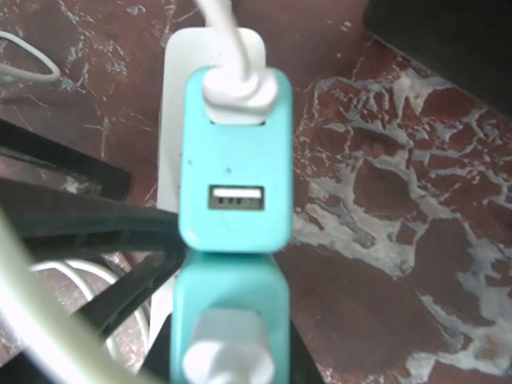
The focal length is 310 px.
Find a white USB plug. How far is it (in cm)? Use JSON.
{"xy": [228, 358], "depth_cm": 5.4}
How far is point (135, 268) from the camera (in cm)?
10.0
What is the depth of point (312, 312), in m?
0.132
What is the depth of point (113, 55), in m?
0.157
